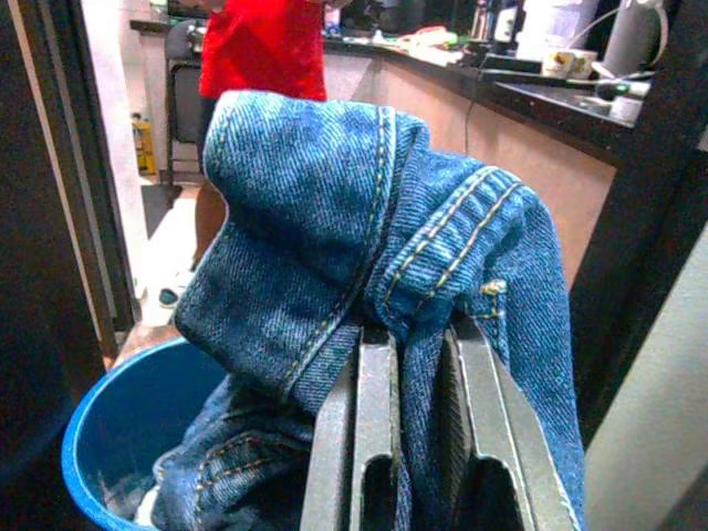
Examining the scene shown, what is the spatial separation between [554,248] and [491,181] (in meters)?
0.023

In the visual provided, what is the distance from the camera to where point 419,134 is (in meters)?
0.104

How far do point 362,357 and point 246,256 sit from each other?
0.040 meters

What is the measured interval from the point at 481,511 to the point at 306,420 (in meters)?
0.049

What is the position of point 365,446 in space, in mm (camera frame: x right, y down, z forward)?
(1, 27, 67)

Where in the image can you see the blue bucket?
(121, 430)

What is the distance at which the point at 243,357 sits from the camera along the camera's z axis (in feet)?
0.347

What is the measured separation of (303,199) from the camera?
0.094 meters

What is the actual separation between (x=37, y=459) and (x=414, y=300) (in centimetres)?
49.0

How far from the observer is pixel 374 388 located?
7.7 centimetres

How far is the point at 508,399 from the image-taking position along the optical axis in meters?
0.076

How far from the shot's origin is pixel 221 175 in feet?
0.310

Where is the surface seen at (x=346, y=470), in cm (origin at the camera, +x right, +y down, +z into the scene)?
(-0.1, 3.0, 6.6)

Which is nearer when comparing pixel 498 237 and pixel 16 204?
pixel 498 237

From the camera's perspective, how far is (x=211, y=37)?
1220mm

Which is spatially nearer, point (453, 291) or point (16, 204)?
point (453, 291)

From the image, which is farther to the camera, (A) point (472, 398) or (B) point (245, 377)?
(B) point (245, 377)

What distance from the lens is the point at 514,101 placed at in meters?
1.008
